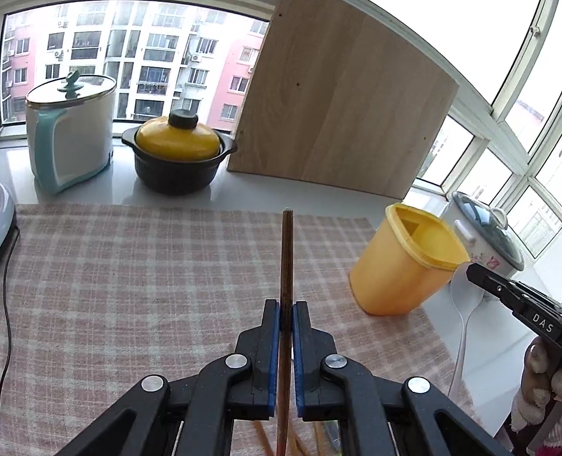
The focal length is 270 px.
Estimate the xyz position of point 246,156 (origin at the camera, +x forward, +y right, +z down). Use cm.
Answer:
(53.4, -7.0, -14.7)

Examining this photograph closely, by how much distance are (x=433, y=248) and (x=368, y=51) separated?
41.9 centimetres

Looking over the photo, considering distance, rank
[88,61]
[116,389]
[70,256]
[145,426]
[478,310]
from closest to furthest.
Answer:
[145,426] → [116,389] → [70,256] → [88,61] → [478,310]

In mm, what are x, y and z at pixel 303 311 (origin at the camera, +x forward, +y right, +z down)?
(110, 10, 35)

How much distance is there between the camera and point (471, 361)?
1.224ft

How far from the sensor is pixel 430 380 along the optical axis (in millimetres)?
315

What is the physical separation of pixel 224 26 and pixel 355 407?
24.57 inches

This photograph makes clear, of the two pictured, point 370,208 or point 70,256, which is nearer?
point 70,256

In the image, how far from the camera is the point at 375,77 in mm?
502

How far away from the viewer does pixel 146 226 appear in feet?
1.159

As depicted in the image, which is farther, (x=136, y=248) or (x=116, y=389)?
(x=136, y=248)

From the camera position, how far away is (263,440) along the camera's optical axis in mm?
203

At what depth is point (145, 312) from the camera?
0.264 metres

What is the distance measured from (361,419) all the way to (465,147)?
3.982 feet

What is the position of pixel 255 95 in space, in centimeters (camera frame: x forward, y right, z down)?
(46.0, -4.8, -25.0)

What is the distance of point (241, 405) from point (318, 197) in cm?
54.7

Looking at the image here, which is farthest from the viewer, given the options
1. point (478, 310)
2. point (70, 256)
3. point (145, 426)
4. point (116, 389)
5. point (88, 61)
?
point (478, 310)

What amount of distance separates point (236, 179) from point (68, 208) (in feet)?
1.057

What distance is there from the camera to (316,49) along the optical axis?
1.410ft

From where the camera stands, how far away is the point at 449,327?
422 millimetres

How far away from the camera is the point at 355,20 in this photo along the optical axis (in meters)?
0.404

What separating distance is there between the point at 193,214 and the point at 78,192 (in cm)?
20.8
